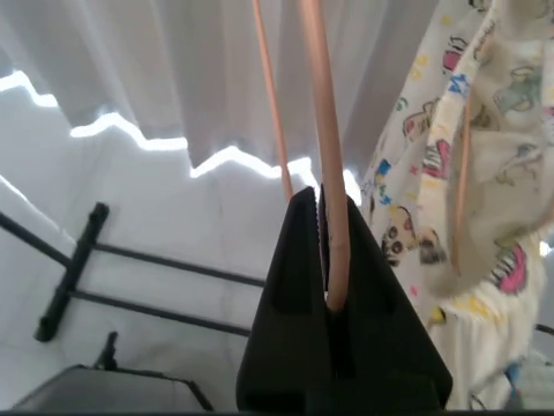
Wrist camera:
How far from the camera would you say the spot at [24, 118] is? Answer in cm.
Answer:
122.0 centimeters
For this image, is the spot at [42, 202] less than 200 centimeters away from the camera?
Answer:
Yep
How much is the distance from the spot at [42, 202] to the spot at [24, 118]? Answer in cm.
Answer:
31.5 centimeters
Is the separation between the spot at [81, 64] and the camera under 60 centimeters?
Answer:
Nope
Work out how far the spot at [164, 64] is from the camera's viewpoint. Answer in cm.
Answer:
95.4 centimeters
